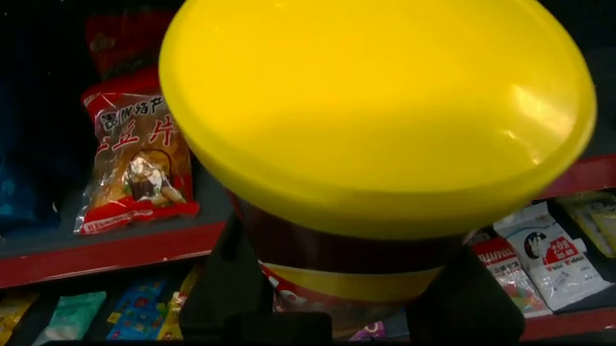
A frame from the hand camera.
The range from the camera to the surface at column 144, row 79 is 20.2 inches.
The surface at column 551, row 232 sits 28.2 inches from the camera.
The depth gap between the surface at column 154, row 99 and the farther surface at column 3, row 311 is 15.1 inches.
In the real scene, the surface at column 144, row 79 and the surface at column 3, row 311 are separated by 34.3 inches, point to point.
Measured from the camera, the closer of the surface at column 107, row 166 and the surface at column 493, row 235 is the surface at column 107, row 166.
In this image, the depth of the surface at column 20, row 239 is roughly 18.3 inches.
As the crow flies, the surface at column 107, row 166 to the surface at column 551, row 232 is 35.6 inches.
